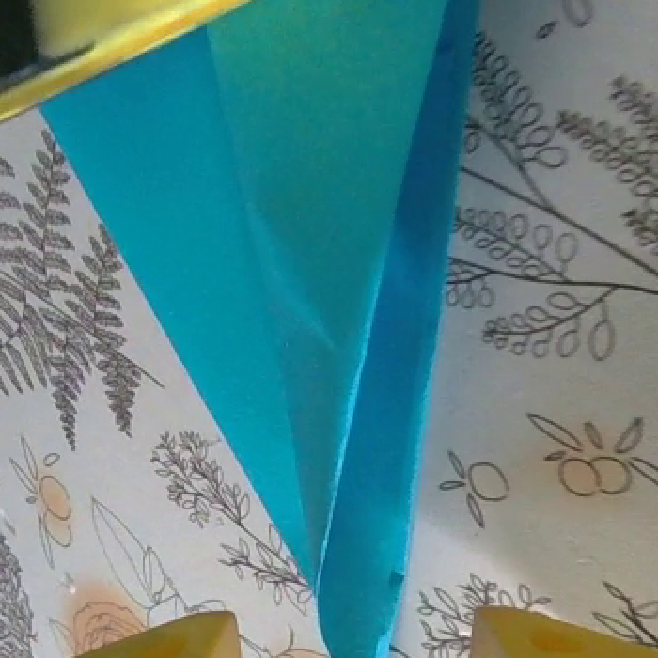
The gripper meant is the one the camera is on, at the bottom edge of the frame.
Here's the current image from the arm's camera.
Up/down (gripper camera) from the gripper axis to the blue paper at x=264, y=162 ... Up.
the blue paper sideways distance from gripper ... 0.012 m left.
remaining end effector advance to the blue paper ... 0.027 m.
